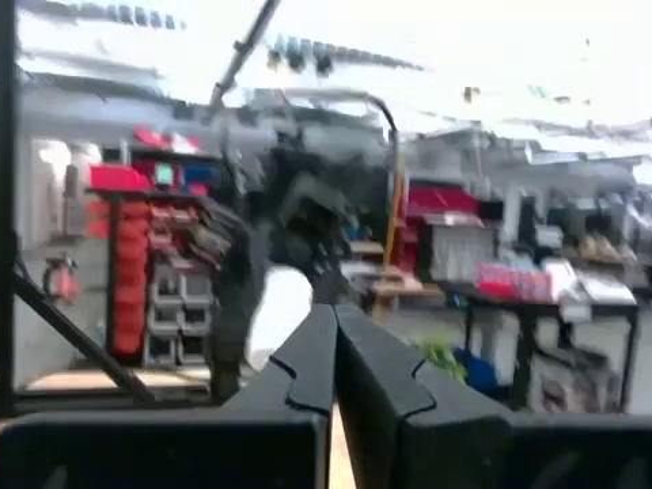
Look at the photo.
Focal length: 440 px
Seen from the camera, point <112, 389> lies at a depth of 74 centimetres.
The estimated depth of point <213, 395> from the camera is 76 centimetres.
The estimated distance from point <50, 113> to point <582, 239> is 577 centimetres.
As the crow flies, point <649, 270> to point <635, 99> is 183 centimetres.
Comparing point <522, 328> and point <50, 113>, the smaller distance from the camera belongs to point <522, 328>.
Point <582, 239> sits 509 centimetres from the camera.
